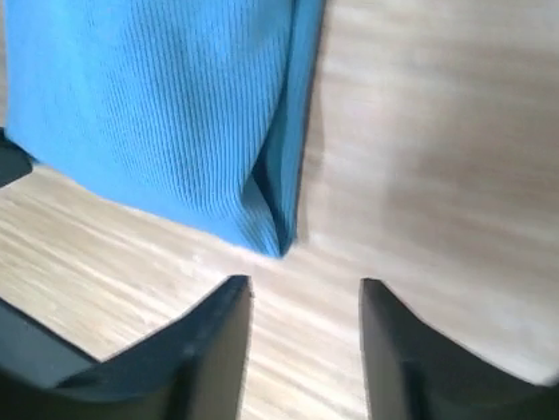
**What's the distance to the point at column 150, row 253 from the camera position, in metres?**
Roughly 0.252m from the viewpoint.

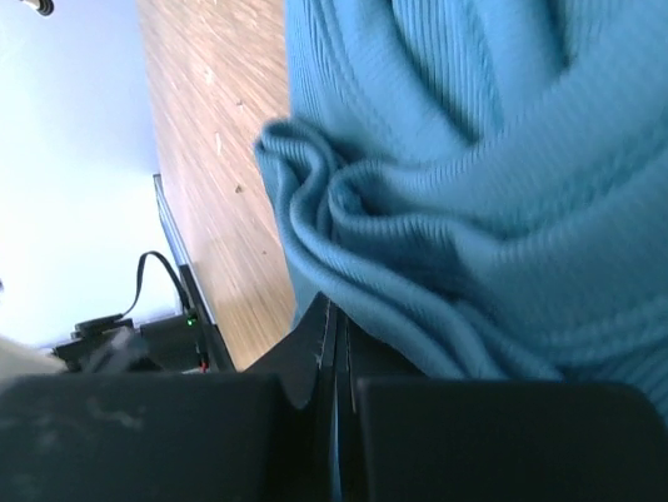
**What's the distance to the point at column 118, row 173 from the camera position, in metres?**
Roughly 0.718m from the viewpoint.

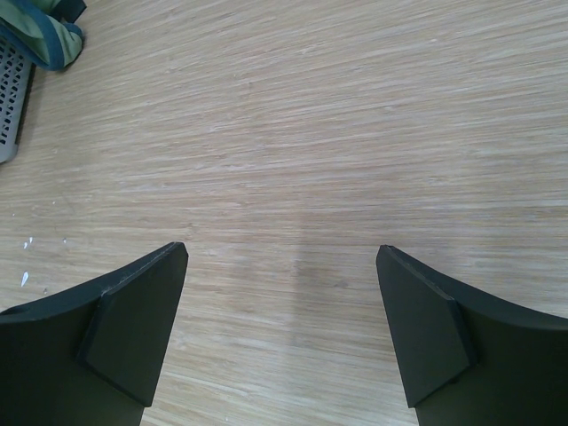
**What's the distance to the point at column 443, row 406 from the camera position, in metres?**
Roughly 0.089m from the viewpoint.

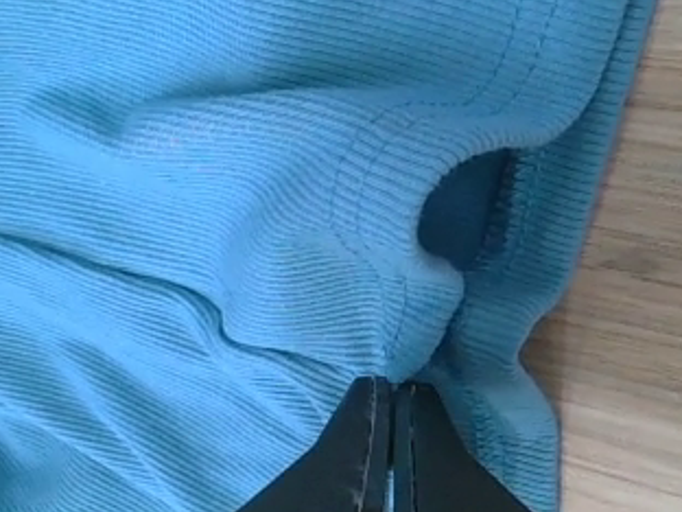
**What's the distance to the point at column 20, row 283 from the camera position, in metres?**
Roughly 0.206m from the viewpoint.

